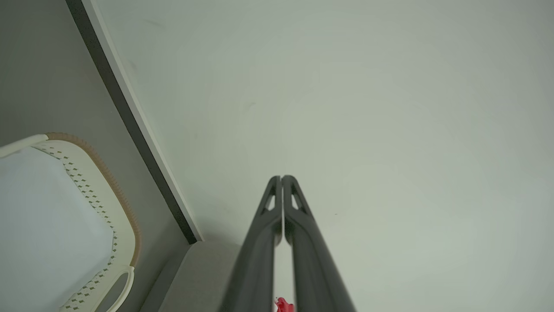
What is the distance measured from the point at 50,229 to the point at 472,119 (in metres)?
0.940

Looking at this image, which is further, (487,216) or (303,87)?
(487,216)

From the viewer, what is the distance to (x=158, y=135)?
2.035 ft

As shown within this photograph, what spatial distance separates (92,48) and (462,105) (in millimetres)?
925

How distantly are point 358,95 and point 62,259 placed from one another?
0.700 metres

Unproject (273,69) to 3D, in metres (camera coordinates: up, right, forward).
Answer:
(0.229, -0.011, 0.503)

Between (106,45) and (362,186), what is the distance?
0.786m

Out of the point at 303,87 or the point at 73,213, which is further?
the point at 303,87

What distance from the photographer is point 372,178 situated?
645 mm

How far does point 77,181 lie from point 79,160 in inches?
2.25

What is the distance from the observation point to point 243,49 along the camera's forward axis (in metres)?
0.485

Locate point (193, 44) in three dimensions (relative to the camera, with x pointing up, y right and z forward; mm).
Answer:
(281, -197, 486)

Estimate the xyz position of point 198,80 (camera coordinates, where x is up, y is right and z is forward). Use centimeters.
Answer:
(21.4, -20.0, 52.9)

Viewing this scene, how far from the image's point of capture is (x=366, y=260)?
0.854 metres

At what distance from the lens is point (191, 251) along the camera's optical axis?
2.311 ft

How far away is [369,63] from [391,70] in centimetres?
5.5

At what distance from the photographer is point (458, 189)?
0.638 metres

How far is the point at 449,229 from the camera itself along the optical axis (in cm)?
72.7

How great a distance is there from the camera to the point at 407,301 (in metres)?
0.994

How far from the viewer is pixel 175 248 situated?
79.0cm

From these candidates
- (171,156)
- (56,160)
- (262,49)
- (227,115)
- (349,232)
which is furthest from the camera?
(349,232)

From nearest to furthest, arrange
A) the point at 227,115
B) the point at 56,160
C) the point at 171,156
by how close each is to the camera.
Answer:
the point at 56,160 → the point at 227,115 → the point at 171,156

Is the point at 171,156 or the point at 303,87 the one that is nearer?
the point at 303,87
